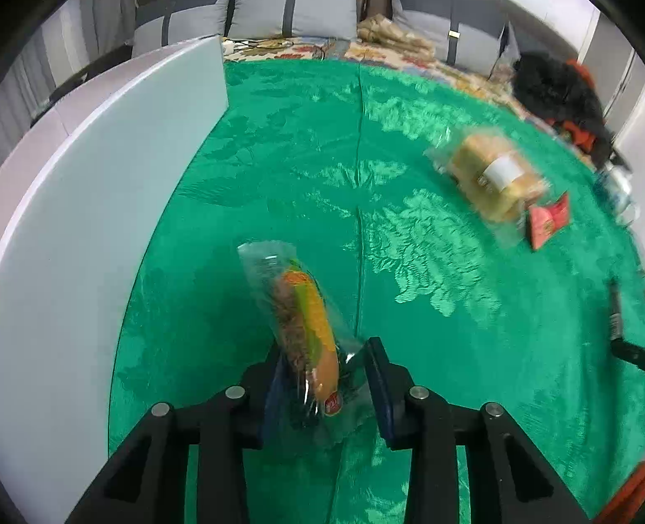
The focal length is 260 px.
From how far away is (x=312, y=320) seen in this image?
0.339 ft

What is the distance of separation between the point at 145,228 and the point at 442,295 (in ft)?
0.677

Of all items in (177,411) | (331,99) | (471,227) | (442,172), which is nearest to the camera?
(177,411)

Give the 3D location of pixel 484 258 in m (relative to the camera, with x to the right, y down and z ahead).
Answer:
(0.122, -0.004, 0.166)

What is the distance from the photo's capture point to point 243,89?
0.925ft

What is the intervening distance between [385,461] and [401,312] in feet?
0.278

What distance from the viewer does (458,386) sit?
0.392 feet

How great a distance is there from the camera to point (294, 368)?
0.099 m

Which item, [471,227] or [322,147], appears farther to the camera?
[322,147]

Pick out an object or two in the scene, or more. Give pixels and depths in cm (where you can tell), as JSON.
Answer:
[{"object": "pale yellow cake", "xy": [494, 180], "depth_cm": 15.0}, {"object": "orange-and-yellow sausage snack", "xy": [302, 321], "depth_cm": 10.4}, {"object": "white flat board", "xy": [94, 209]}, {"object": "red wrapper", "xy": [548, 217]}]

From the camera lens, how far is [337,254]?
0.518 ft

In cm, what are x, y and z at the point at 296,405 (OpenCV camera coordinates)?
(-1.2, 6.3, 10.0)

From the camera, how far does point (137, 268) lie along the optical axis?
14.3 cm

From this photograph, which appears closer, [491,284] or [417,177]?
[491,284]

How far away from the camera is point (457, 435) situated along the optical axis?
0.193ft

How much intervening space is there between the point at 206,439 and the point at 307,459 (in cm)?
7.3

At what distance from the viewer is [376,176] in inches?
7.77

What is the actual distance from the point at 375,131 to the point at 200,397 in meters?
0.268
